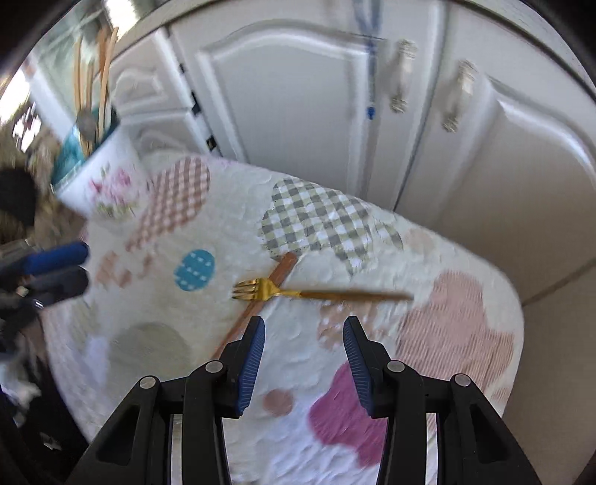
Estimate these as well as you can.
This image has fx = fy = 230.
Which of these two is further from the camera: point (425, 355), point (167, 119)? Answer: Point (167, 119)
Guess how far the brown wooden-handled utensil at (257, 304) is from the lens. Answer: 0.171 m
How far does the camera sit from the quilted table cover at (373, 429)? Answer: 0.128 m
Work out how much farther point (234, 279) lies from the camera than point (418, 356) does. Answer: 0.041 m
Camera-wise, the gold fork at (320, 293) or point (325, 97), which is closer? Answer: The gold fork at (320, 293)
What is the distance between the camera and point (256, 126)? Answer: 0.385 m
